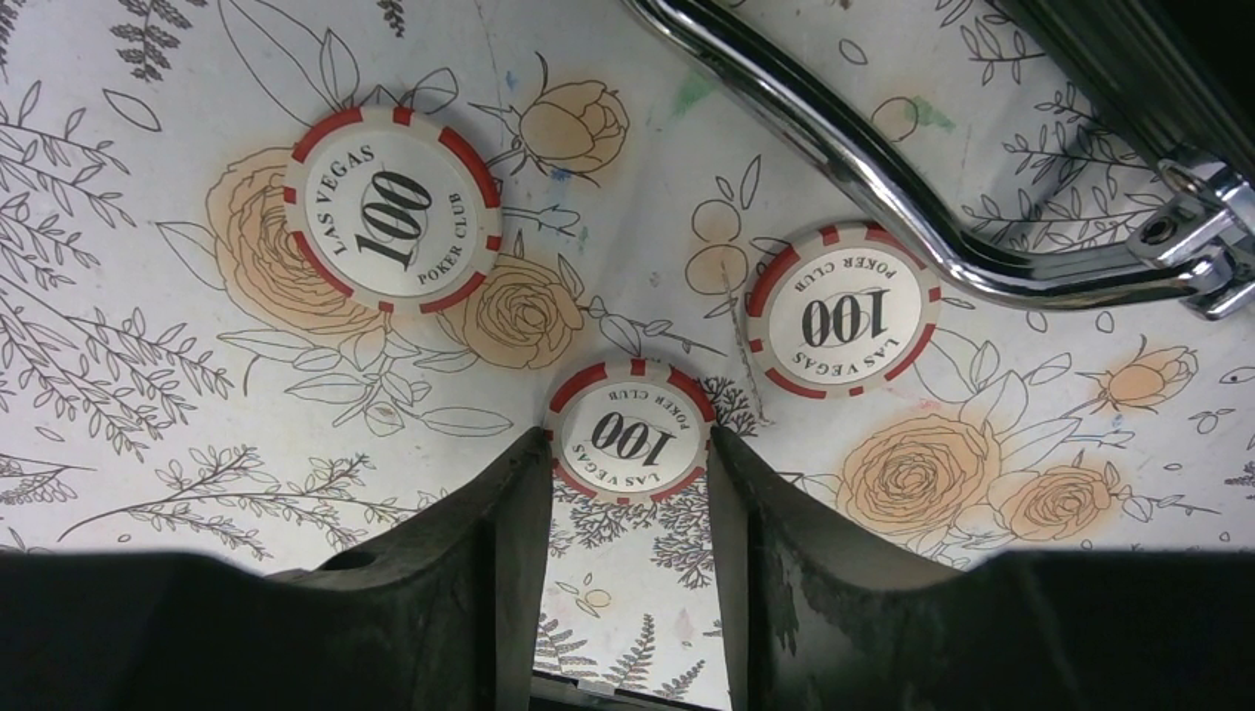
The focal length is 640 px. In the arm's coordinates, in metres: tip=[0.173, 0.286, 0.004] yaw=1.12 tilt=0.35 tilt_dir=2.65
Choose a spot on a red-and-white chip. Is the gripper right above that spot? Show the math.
Red-and-white chip: pixel (842, 304)
Spot straight below the gripper: (630, 438)
Gap right in the image: about 0.046 m
Gap up in the image: about 0.033 m
Image right, in the arm's axes = (cos(yaw), sin(yaw)) = (cos(1.12), sin(1.12)) = (0.436, 0.900)
Image up, in the arm's axes = (-sin(yaw), cos(yaw)) = (-0.900, 0.436)
Move = gap right * image right + gap up * image up = 0.046 * (0.436, 0.900) + 0.033 * (-0.900, 0.436) = (-0.010, 0.056) m
Goal = tip + move = (0.173, 0.286) + (-0.010, 0.056) = (0.163, 0.342) m
Length of the move = sqrt((-0.010)^2 + 0.056^2) = 0.057 m
Lined up (within 0.02 m)? 0.057 >= 0.02, so no
